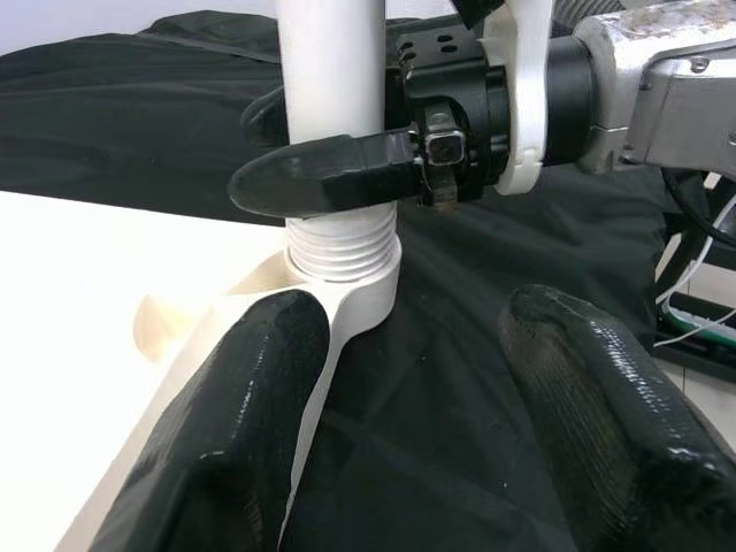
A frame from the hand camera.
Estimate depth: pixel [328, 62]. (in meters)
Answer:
0.153 m
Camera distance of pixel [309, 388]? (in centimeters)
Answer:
8.7 cm
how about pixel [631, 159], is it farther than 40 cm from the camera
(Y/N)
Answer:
N
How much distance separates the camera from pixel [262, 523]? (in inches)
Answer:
2.5 in
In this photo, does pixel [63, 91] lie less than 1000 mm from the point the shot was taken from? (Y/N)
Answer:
Y
